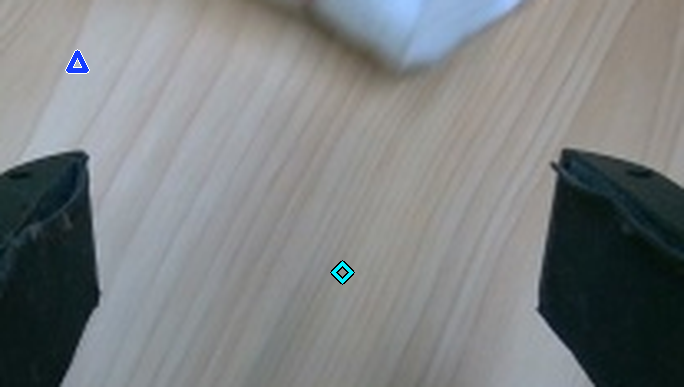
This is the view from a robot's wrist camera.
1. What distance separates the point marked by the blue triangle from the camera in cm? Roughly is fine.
17 cm
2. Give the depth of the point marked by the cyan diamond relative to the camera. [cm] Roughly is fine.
14 cm
